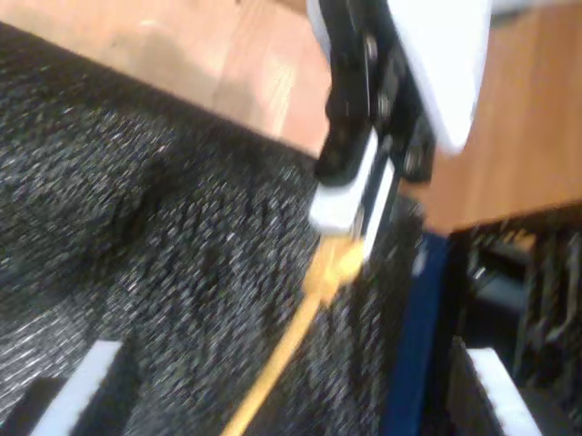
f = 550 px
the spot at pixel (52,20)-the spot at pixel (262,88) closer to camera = spot at pixel (52,20)
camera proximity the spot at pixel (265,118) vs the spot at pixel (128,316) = spot at pixel (128,316)
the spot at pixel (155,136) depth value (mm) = 489
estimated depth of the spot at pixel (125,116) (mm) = 479
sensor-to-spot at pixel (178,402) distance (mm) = 472
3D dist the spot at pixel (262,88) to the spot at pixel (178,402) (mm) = 377
